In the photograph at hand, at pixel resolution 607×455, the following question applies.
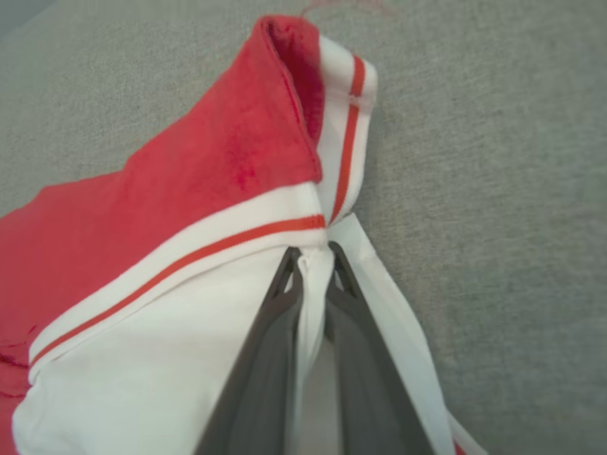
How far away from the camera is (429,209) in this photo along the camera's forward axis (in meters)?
0.110

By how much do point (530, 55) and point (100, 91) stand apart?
0.715ft

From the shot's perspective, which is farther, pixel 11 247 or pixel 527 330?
pixel 11 247

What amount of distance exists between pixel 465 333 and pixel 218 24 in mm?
183

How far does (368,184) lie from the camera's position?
11.8 centimetres

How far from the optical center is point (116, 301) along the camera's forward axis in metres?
0.136

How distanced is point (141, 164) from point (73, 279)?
2.61 inches

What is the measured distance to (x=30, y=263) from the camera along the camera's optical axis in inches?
6.39

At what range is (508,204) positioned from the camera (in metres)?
0.102

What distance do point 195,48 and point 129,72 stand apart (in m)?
0.046

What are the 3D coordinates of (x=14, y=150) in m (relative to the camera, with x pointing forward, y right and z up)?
(0.206, -0.200, 0.054)

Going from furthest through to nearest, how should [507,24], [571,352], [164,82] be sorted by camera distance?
1. [164,82]
2. [507,24]
3. [571,352]

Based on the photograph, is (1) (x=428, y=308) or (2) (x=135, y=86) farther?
(2) (x=135, y=86)

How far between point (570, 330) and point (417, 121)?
0.275 ft

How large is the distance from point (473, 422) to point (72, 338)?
0.167m

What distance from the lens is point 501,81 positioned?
4.34 inches

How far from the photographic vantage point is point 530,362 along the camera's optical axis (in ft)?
0.306

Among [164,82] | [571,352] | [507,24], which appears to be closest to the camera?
[571,352]

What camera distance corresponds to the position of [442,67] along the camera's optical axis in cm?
11.8

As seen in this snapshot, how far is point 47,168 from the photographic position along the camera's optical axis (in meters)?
0.186

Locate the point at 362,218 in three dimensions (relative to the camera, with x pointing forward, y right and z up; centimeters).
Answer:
(11.7, 2.2, 0.3)

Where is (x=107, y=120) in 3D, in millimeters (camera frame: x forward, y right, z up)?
(175, -112, 62)
